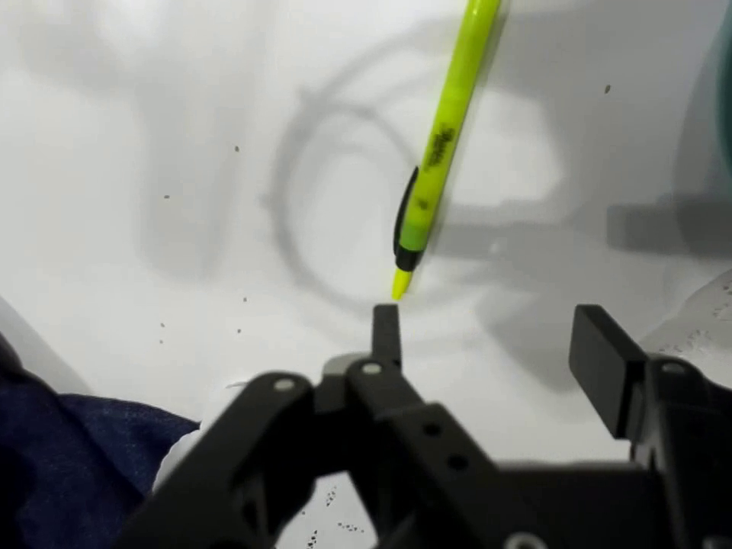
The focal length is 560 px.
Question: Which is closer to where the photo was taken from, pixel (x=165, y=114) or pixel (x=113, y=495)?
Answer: Pixel (x=165, y=114)

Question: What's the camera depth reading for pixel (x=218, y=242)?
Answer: 31.2 centimetres

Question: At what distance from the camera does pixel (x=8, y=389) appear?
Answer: 38.1 centimetres

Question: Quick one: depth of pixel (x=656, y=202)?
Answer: 24.4 centimetres

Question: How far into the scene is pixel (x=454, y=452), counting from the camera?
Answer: 9.0 centimetres

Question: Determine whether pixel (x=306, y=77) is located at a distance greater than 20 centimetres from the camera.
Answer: Yep

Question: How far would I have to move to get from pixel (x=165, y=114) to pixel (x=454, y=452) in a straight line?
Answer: 24.5 centimetres

